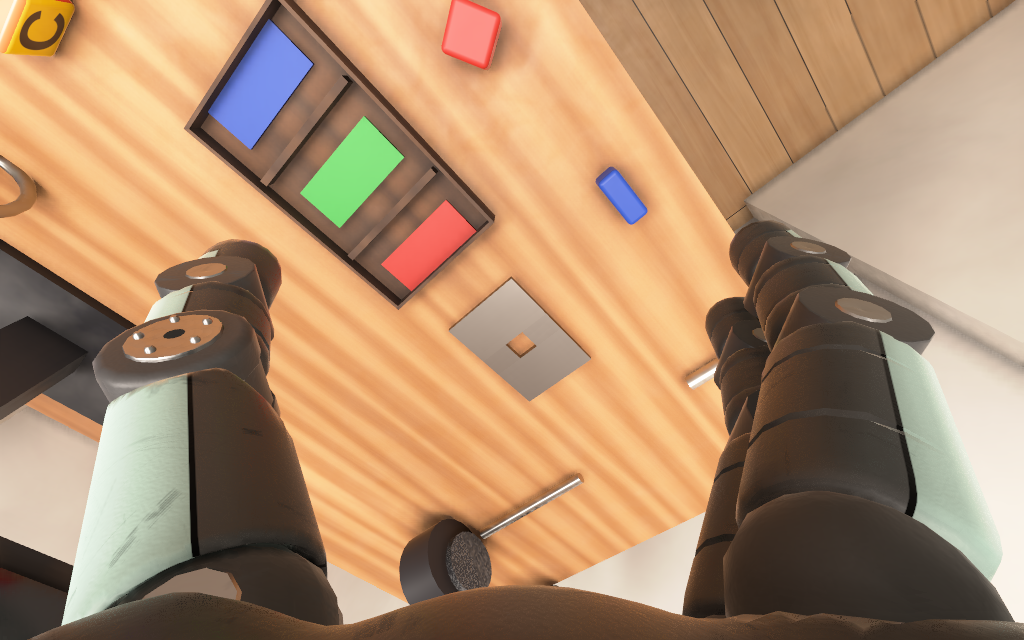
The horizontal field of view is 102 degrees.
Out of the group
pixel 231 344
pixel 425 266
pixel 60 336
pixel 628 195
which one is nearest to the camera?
pixel 231 344

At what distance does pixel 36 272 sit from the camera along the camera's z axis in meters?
0.404

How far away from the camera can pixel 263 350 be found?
0.344 ft

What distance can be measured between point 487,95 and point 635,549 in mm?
868

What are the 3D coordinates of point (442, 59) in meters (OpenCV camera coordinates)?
(-0.054, -0.203, 0.324)

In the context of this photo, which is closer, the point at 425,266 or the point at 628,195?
the point at 628,195

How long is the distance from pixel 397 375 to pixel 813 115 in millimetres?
1350

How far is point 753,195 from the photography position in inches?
49.61

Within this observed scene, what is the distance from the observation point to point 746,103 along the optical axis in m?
1.149

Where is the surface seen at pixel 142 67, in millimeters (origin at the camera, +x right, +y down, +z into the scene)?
(-291, -199, 328)

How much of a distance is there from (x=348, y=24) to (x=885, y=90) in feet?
4.787

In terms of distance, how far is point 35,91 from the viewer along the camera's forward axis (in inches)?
13.24

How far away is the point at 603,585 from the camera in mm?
843

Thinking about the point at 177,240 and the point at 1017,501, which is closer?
the point at 177,240

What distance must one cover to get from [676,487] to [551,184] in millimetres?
444

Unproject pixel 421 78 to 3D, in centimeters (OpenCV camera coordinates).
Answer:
(-7.2, -19.2, 33.1)

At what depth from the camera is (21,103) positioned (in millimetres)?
341

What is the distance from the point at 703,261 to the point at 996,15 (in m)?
1.404

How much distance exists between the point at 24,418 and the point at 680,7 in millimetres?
2721

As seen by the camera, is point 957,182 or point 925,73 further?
point 925,73

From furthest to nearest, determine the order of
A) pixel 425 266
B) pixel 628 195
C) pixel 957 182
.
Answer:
pixel 957 182
pixel 425 266
pixel 628 195

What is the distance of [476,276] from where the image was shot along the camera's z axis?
1.361 ft

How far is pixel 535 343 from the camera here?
1.465ft
